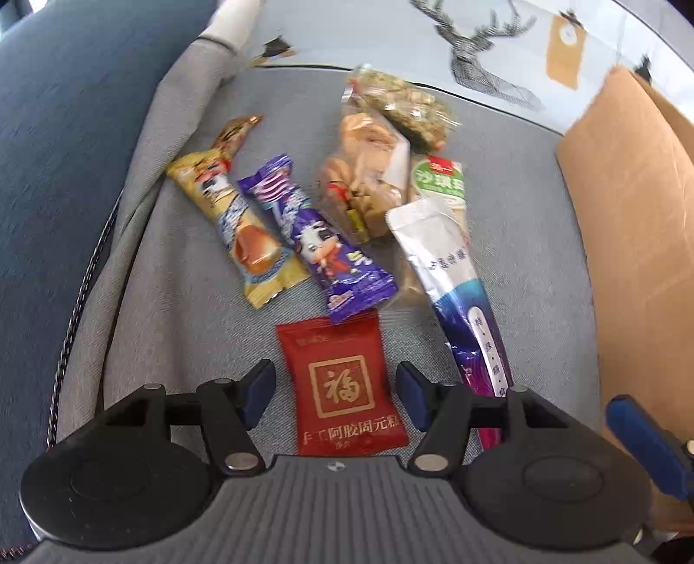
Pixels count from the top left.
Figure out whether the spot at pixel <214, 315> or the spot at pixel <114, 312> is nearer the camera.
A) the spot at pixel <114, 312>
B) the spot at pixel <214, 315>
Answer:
A
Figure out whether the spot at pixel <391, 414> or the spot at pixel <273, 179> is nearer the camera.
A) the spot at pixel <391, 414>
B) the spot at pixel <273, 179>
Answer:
A
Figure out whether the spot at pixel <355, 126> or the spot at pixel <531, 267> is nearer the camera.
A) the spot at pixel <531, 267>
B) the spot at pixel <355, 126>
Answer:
B
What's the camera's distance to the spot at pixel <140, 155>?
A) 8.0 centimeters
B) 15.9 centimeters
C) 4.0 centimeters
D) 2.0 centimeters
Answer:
B
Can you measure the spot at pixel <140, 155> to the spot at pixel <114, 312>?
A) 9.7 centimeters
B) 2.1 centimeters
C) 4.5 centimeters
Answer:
A
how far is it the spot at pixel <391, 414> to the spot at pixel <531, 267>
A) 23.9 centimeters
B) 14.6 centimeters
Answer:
B
